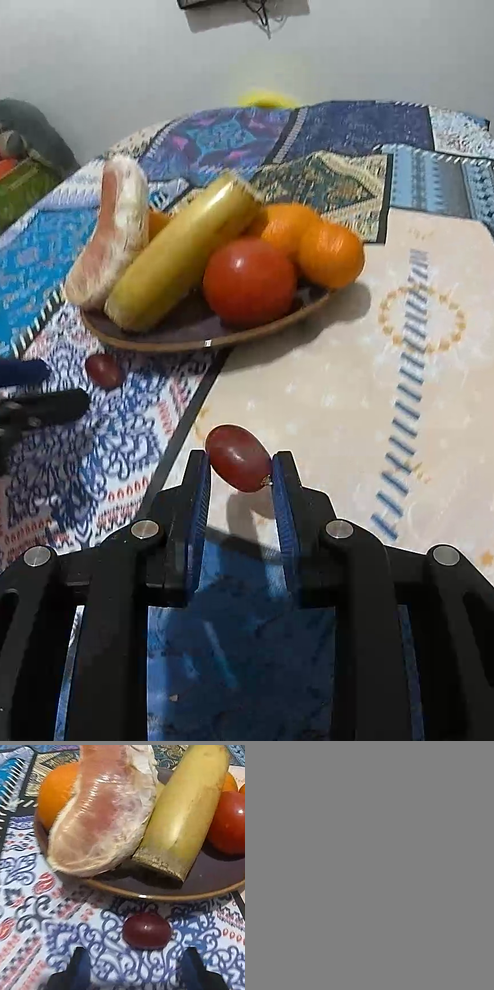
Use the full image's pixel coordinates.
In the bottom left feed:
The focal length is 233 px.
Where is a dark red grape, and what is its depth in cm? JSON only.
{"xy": [146, 931], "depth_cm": 12.9}
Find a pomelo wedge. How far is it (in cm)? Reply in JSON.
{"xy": [102, 801], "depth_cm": 11.4}
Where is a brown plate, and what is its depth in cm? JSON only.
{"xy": [227, 880], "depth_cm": 13.8}
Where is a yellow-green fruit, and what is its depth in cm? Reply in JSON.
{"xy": [185, 812], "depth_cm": 12.2}
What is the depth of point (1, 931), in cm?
12.4
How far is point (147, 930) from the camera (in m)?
0.13
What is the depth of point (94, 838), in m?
0.12
